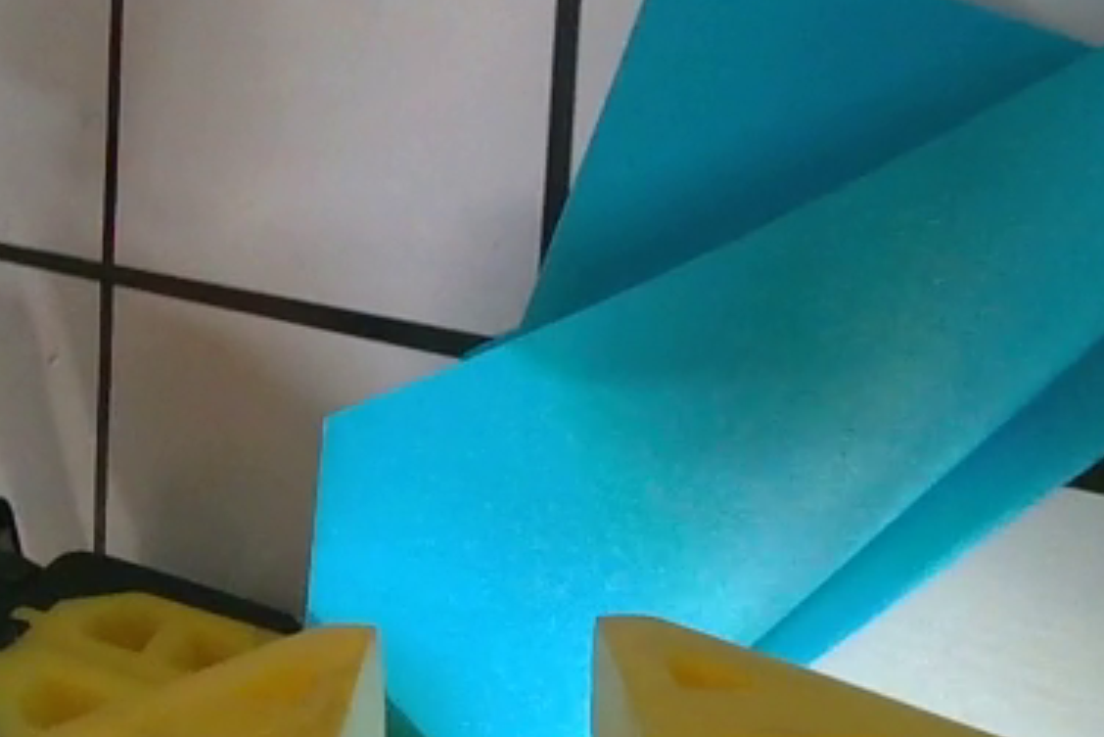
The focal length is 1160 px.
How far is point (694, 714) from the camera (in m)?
0.073
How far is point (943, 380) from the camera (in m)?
0.109
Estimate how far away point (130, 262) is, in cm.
20.9
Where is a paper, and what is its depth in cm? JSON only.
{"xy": [899, 248], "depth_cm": 11.0}
